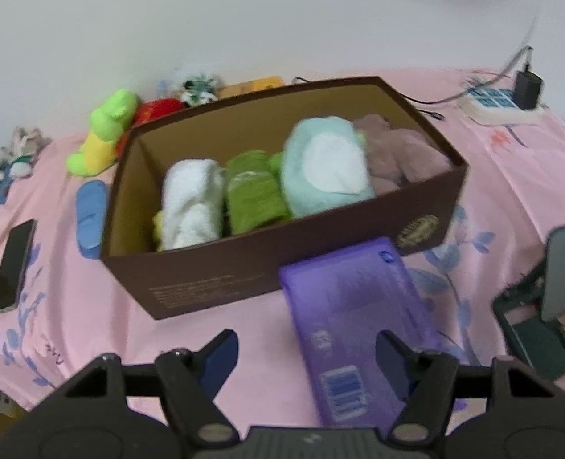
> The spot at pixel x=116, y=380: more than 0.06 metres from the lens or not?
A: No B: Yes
B
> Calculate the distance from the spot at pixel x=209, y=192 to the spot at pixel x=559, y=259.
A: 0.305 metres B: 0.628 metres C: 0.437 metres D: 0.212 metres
A
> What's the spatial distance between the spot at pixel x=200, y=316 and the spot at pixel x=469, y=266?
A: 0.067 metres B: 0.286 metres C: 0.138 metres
B
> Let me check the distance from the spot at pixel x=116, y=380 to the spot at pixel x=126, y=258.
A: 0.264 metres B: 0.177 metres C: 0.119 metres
B
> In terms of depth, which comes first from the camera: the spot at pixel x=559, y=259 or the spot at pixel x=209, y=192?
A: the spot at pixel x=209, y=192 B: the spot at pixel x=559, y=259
B
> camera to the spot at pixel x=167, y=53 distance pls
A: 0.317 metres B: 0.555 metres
B
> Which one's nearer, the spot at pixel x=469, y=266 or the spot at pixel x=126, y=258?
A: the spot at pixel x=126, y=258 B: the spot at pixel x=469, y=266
A
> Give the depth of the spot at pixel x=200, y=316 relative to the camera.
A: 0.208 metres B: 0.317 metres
B
